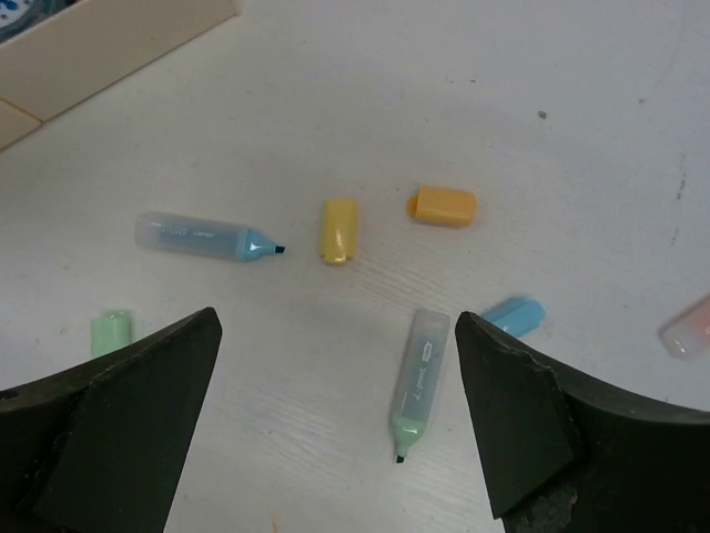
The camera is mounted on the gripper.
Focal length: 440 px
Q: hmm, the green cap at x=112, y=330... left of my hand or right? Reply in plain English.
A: I'd say left.
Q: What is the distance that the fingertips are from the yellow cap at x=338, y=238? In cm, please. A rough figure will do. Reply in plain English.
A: 15 cm away.
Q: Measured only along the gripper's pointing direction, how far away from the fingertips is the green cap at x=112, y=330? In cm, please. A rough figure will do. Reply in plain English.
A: I'd say 7 cm.
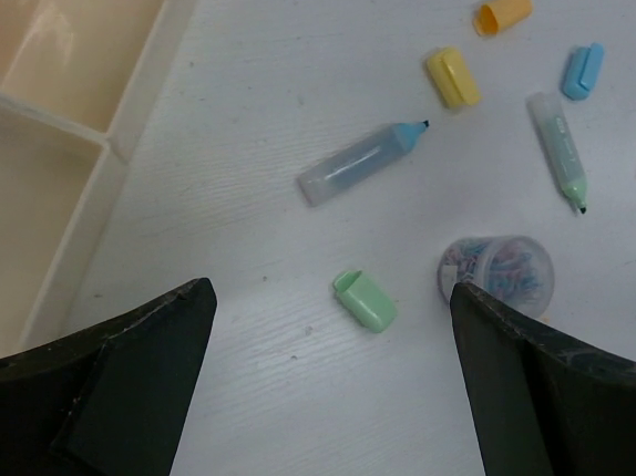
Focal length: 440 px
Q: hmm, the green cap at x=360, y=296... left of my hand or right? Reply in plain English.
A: I'd say right.
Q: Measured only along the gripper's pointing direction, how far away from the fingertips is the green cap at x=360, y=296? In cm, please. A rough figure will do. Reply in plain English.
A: I'd say 7 cm.
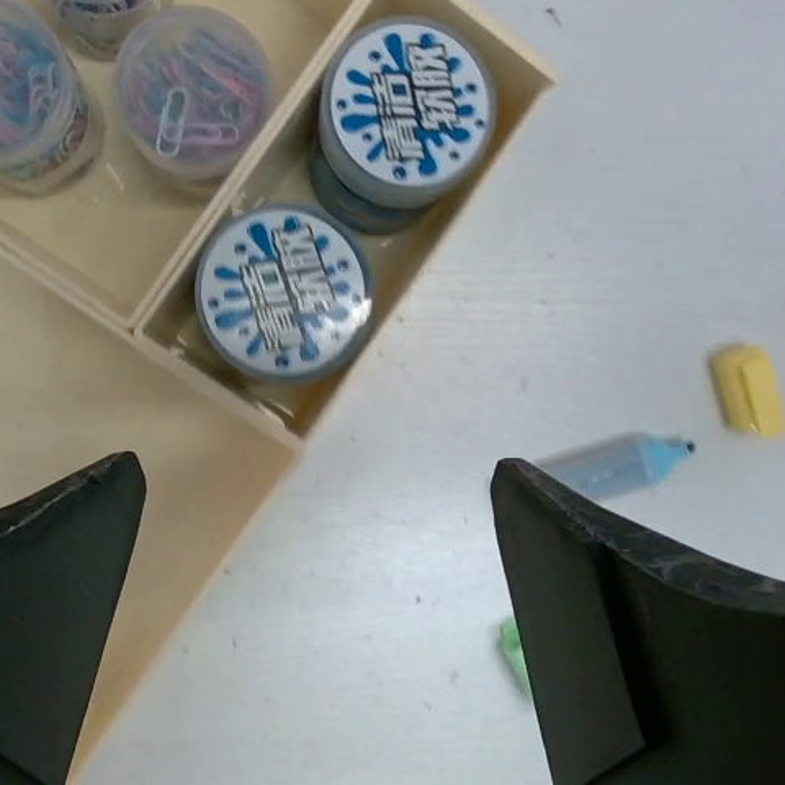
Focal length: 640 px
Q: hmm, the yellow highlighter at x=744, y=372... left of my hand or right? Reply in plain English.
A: I'd say right.
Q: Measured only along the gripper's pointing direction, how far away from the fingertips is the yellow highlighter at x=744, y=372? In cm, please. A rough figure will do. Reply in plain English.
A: I'd say 13 cm.
